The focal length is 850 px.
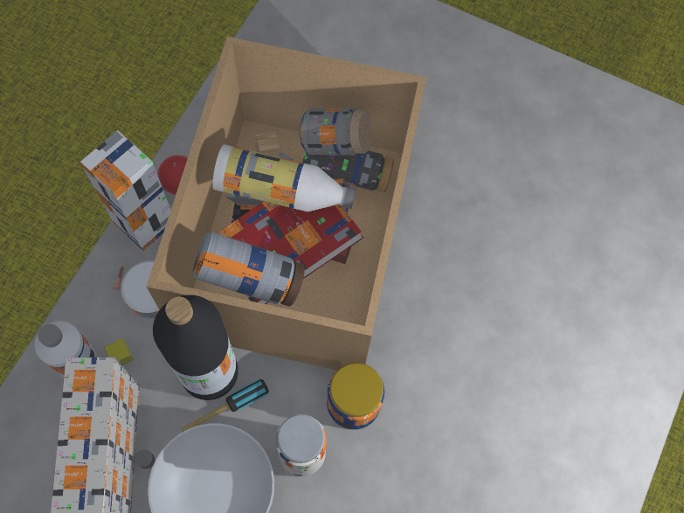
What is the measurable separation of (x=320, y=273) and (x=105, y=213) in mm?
1082

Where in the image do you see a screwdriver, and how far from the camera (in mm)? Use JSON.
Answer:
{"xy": [236, 401], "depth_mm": 1248}

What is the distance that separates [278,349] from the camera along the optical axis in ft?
4.116

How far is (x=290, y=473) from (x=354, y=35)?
77.3cm

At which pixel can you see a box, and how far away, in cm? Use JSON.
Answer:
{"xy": [128, 189], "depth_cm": 118.2}

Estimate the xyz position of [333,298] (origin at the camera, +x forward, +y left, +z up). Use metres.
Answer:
(1.334, 0.014, -0.066)

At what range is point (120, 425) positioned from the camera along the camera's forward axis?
115.2 cm

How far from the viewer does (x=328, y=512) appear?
1219 mm

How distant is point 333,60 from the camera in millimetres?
1238

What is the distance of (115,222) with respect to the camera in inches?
53.08

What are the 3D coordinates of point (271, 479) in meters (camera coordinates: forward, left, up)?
(1.193, 0.100, -0.314)

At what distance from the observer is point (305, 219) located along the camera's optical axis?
1223 mm

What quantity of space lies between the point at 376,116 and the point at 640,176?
46.8 centimetres

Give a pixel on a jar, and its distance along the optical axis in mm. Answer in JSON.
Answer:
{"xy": [301, 445], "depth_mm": 1114}

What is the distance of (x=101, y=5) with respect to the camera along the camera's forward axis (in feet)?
8.151

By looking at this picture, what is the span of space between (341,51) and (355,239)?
0.444 meters

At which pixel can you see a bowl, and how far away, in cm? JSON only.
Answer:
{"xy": [211, 476], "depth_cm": 122.8}

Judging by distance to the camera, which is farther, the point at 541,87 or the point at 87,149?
the point at 87,149

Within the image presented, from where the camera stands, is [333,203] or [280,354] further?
[280,354]

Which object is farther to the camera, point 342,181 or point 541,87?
point 541,87

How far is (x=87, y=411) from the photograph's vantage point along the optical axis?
43.11 inches
